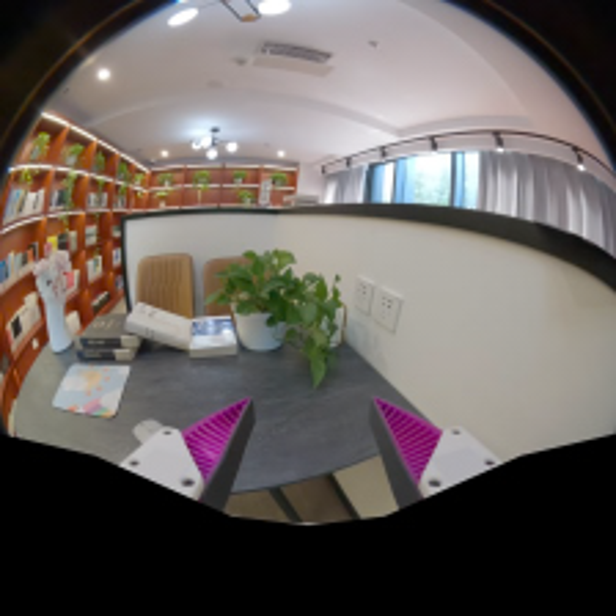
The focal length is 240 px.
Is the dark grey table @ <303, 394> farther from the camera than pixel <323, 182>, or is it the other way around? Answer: pixel <323, 182>
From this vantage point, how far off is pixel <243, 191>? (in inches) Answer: ~167 in
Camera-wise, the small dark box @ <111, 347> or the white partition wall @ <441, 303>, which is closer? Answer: the white partition wall
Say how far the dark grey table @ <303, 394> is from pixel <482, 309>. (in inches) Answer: ~16 in
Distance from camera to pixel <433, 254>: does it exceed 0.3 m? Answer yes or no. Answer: yes
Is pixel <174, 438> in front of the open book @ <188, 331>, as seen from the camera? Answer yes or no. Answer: yes
